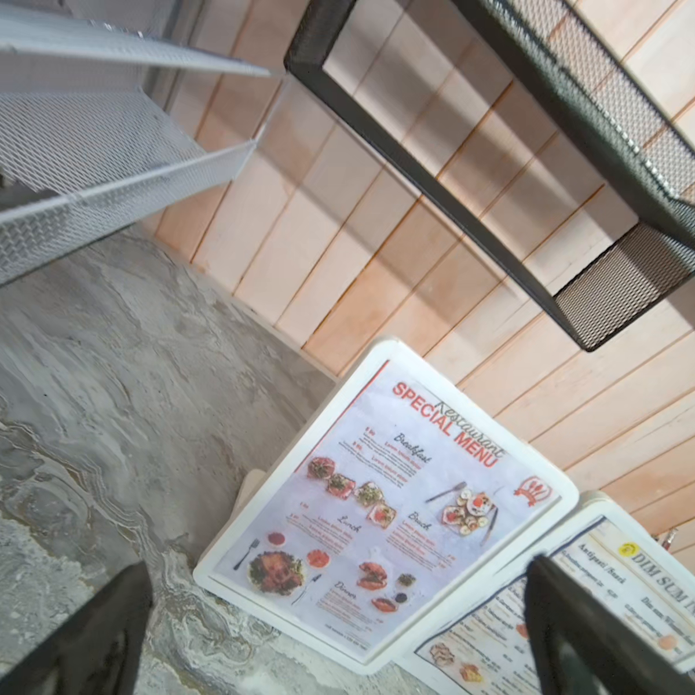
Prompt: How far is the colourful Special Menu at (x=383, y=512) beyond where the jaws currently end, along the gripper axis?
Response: About 12.4 cm along the axis.

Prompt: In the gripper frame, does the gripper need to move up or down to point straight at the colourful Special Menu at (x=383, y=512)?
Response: Shift down.

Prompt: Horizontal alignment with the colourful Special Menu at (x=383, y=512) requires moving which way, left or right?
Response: Right!

